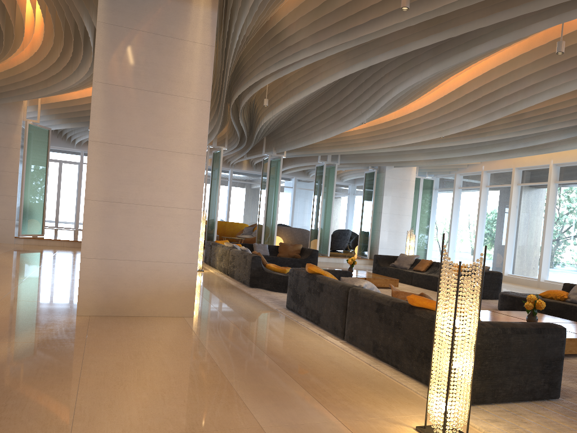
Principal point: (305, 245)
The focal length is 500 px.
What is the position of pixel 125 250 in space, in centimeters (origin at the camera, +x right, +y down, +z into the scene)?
(-198, 5, 551)

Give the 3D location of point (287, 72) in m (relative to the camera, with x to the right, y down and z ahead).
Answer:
(-0.28, -2.68, 7.76)

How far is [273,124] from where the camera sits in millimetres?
13288

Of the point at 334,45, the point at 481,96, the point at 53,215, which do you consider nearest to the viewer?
the point at 334,45

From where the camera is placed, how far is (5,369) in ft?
11.4

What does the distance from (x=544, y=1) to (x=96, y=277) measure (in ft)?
17.7

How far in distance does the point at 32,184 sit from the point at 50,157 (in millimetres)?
7149

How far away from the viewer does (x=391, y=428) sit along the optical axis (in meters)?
3.01

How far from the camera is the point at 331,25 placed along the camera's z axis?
633 centimetres

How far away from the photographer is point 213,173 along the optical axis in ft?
53.7

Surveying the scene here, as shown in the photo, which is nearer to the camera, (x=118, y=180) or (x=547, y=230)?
(x=118, y=180)

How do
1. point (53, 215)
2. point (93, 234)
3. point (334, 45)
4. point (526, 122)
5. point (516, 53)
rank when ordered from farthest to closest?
point (53, 215)
point (526, 122)
point (516, 53)
point (334, 45)
point (93, 234)

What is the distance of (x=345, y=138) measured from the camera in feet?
47.6

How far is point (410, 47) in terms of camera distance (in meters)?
6.37

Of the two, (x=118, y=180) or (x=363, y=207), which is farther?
(x=363, y=207)

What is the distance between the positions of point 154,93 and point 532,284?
40.5 ft

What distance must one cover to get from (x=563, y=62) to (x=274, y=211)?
10.8 m

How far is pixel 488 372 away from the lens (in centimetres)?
351

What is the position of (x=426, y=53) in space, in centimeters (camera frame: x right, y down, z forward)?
(171, -272, 710)

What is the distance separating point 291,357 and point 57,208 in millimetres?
19341

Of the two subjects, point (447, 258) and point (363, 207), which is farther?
point (363, 207)

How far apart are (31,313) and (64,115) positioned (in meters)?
10.9

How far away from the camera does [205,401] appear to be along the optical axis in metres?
3.20
